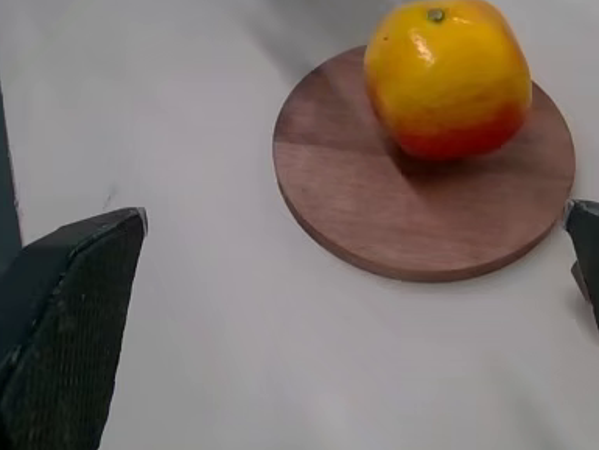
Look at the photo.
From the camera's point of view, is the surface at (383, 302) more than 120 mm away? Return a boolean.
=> true
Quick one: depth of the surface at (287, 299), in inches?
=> Approximately 10.3 in.
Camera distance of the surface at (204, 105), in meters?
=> It's about 0.323 m away.
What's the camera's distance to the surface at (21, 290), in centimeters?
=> I'd say 7.1 cm.
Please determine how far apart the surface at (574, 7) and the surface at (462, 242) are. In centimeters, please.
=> About 18.9 cm apart.
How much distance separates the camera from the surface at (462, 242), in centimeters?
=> Close to 26.1 cm.
